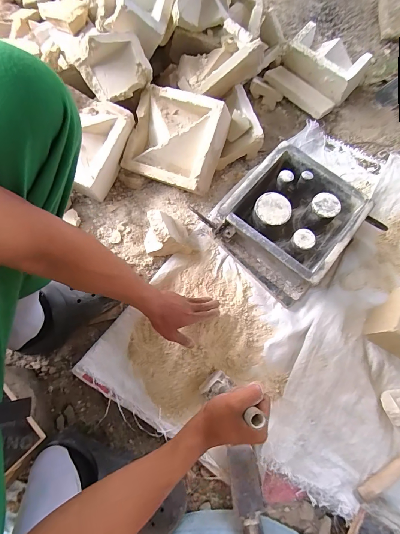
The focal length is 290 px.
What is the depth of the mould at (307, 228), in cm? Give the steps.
Endpoints: (239, 264), (343, 179)
Actual span ≈ 30.2 cm
Apparent span = √((343 - 239)² + (264 - 179)²) = 134 px
Depth = focal length × actual span / apparent span = 290 × 30.2 / 134 = 65.4 cm
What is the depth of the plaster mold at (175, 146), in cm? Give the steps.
Endpoints: (192, 92), (163, 183)
Actual span ≈ 22.6 cm
Apparent span = √((192 - 163)² + (183 - 92)²) = 96 px
Depth = focal length × actual span / apparent span = 290 × 22.6 / 96 = 68.3 cm
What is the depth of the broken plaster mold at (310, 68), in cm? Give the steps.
Endpoints: (341, 39), (291, 102)
Actual span ≈ 22.5 cm
Apparent span = √((341 - 291)² + (102 - 39)²) = 80 px
Depth = focal length × actual span / apparent span = 290 × 22.5 / 80 = 81.6 cm
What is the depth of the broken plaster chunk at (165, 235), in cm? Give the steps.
Endpoints: (144, 247), (192, 247)
Actual span ≈ 10.8 cm
Apparent span = 192 - 144 = 48 px
Depth = focal length × actual span / apparent span = 290 × 10.8 / 48 = 65.2 cm
